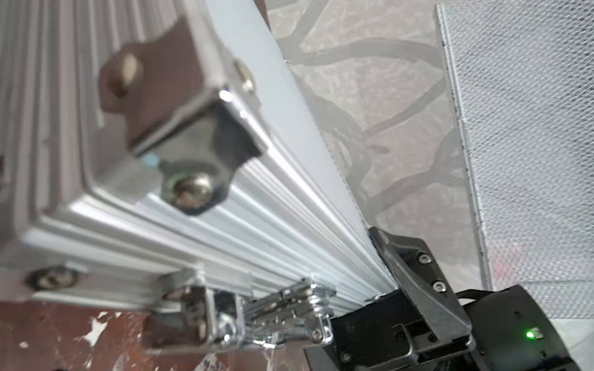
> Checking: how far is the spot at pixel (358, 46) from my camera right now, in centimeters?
53.5
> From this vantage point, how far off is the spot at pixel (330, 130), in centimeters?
56.2
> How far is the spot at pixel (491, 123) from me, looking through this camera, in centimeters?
51.2
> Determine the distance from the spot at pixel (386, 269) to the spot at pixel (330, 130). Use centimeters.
37.9
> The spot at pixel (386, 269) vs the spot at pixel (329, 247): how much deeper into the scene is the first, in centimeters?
9.0
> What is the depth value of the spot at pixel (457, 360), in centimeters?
30.0
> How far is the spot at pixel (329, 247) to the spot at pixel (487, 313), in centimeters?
23.5
